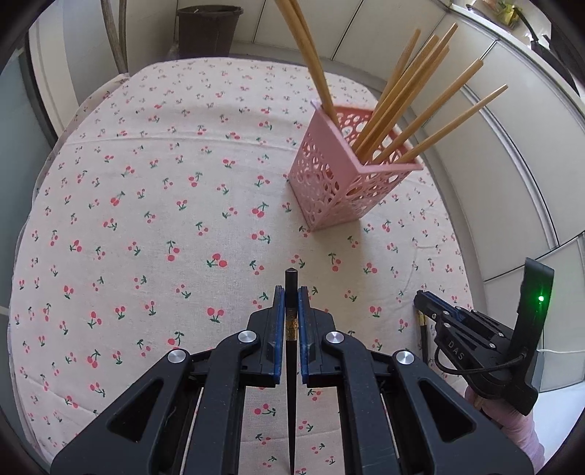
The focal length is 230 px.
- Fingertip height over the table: 0.058 m
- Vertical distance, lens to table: 0.186 m
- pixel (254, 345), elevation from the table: 0.106 m
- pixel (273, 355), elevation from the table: 0.109 m
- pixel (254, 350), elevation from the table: 0.105 m
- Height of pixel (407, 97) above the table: 0.131 m
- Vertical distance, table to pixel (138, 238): 0.000 m
